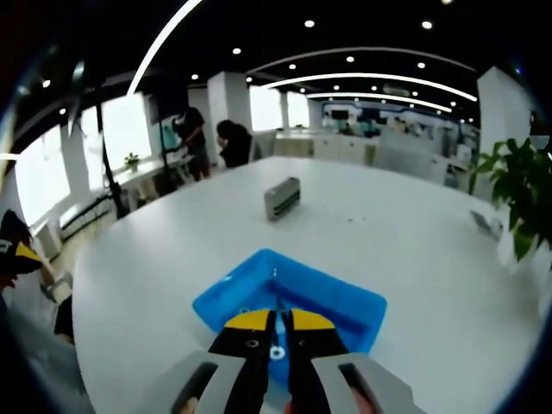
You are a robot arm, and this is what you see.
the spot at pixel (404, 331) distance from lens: 15.3cm
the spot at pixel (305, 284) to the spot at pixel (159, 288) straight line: 23.5cm
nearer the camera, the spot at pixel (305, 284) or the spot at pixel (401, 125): The spot at pixel (305, 284)
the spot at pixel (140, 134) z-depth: 294.6cm
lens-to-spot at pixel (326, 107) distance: 527.9cm
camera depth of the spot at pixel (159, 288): 24.2cm
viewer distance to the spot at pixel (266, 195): 38.6cm
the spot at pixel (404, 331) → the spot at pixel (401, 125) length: 589.2cm
